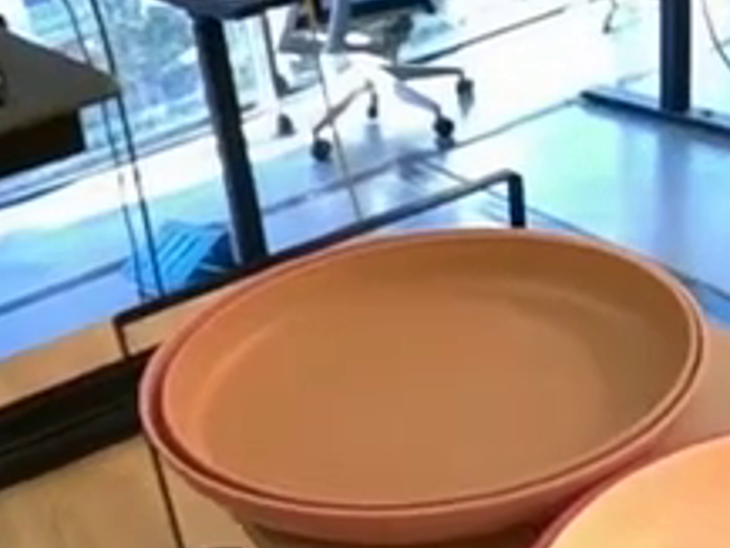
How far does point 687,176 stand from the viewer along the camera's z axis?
119.89 inches

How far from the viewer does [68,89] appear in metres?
1.003

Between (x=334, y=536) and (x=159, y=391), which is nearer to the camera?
(x=334, y=536)

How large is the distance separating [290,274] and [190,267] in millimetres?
2503

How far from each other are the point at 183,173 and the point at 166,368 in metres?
3.127

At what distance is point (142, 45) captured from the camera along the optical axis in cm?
335.5

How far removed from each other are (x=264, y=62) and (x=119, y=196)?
63.5 cm

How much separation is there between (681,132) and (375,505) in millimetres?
3138

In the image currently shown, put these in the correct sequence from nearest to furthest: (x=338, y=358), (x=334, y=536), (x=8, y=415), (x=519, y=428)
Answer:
(x=334, y=536) → (x=519, y=428) → (x=338, y=358) → (x=8, y=415)

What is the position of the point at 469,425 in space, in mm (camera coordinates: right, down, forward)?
(34, 53, 390)

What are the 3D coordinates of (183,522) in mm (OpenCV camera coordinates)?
(-105, 143, 610)

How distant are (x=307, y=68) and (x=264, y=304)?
3.291m

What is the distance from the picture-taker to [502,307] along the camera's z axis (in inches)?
17.84

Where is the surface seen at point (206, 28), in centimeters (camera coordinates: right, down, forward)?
(-36.6, -54.7, 250.1)

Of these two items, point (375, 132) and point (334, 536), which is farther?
point (375, 132)

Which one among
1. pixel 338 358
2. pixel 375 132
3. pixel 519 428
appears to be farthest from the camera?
pixel 375 132

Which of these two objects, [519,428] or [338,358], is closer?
[519,428]

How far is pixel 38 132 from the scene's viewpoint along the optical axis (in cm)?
95.7

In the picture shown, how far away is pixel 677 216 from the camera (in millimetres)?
2833

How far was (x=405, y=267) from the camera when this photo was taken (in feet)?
1.555

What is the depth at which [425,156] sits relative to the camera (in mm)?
3444

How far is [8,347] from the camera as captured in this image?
2.694 m

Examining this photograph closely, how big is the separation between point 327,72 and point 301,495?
10.999ft
